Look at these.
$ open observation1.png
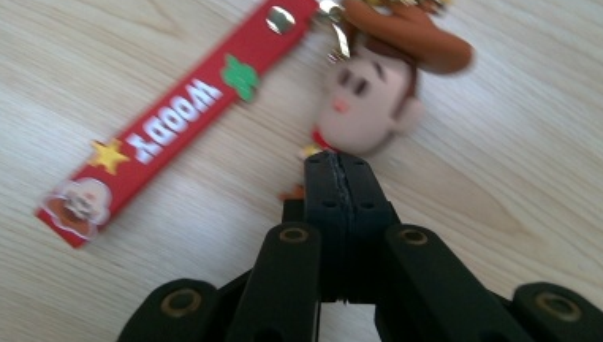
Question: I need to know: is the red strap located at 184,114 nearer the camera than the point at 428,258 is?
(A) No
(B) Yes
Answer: (A) No

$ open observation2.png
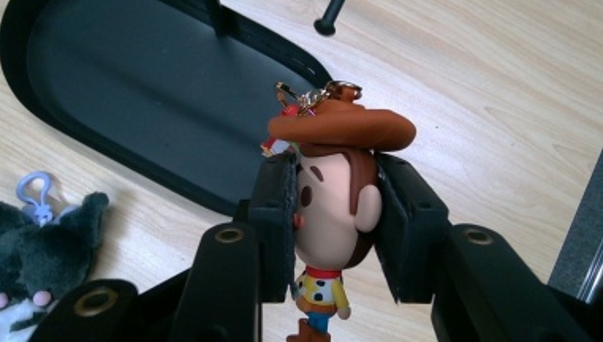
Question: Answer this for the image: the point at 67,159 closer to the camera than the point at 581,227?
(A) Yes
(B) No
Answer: (A) Yes

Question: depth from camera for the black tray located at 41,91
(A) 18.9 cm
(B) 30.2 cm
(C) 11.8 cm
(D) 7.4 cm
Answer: (B) 30.2 cm

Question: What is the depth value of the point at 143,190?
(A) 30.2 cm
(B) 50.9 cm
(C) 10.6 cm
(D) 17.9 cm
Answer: (A) 30.2 cm

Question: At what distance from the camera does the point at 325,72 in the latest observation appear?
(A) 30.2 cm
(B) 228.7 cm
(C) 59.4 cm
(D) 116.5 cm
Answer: (A) 30.2 cm

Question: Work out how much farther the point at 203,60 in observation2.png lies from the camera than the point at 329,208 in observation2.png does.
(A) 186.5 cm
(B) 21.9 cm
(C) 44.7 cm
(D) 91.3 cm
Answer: (B) 21.9 cm

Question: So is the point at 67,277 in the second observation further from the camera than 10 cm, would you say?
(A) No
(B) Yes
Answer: (B) Yes

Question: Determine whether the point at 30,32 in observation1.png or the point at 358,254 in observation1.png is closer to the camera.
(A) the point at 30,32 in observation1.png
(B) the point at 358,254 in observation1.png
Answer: (B) the point at 358,254 in observation1.png

